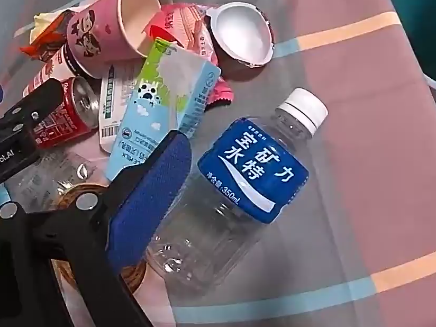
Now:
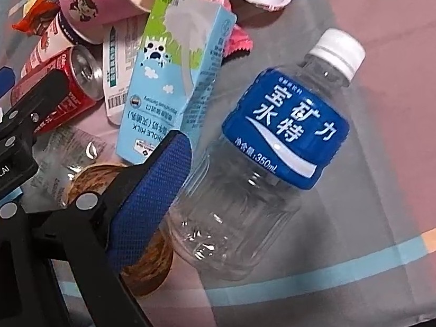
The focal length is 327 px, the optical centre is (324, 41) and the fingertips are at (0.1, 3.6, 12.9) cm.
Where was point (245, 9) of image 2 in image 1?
[230, 64]
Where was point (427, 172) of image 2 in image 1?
[379, 220]
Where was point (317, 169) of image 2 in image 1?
[276, 206]
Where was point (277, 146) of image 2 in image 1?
[242, 182]
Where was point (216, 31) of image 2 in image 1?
[201, 81]
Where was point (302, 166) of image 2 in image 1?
[262, 202]
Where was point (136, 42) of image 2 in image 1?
[132, 82]
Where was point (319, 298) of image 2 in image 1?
[273, 324]
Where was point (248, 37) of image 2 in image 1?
[230, 89]
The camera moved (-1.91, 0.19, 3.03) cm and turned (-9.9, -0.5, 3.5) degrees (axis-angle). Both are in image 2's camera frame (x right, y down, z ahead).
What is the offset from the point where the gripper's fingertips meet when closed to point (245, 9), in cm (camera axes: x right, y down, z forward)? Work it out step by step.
Match in image 1: (230, 64)
Lens distortion: too large to triangulate
Estimated depth ≈ 25.4 cm
Right of the camera = (x - centre x) · depth / focal length = (245 - 324) · 25.4 / 327 = -6.1 cm
Down from the camera = (y - centre y) · depth / focal length = (9 - 41) · 25.4 / 327 = -2.5 cm
Offset = (right, down, depth) - fingertips = (-6.1, -2.5, 25.4) - (0.1, 3.6, 12.9) = (-6.2, -6.1, 12.5) cm
Between the fingers? no
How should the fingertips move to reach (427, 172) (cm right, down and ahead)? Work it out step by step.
Match in image 1: (379, 220)
Lens distortion: significant, but it mostly cancels in the depth
Without the rotation = (379, 220) rotated by (9.9, 0.5, -3.5) degrees = (386, 149)
Shift in x = 386 - 427 = -41 px
Pixels from centre = 386 - 324 = 62 px
Depth = (focal length · move right - pixels from centre · move ahead) / shift = (327 · (-1.91) - 62 · 3.03) / (-41) = (-624.57 - 187.86) / (-41) = -812.43 / (-41) = 19.8 cm
Right of the camera ≈ 6.9 cm
Down from the camera ≈ 8.7 cm
Offset = (right, down, depth) - fingertips = (6.9, 8.7, 19.8) - (0.1, 3.6, 12.9) = (6.8, 5.1, 6.9) cm
Between the fingers? no
